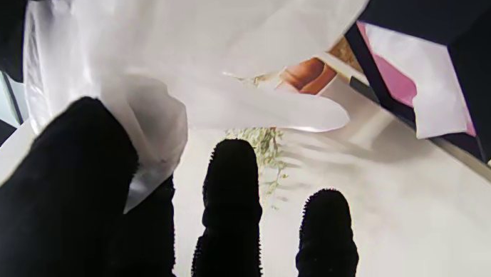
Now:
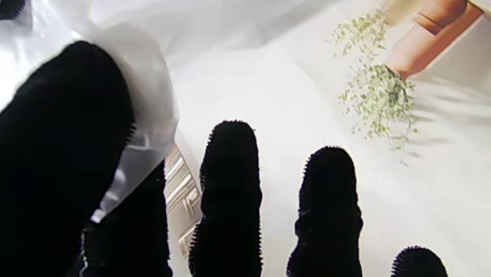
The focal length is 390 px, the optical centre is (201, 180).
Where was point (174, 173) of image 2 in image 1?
hidden
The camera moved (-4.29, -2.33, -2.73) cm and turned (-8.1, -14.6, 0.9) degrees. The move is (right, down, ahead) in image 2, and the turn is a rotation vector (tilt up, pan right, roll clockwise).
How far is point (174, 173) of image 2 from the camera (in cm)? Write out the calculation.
Match in image 1: hidden, so can't triangulate
Estimated depth ~ 108.7 cm
